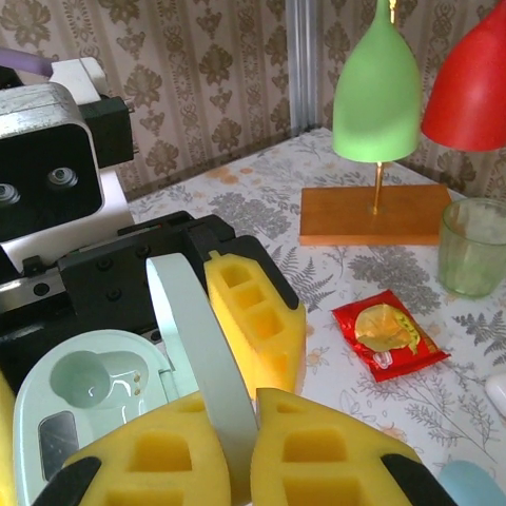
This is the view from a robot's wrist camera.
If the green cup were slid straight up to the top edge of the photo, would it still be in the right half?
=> yes
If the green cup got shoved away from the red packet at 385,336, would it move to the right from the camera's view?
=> yes
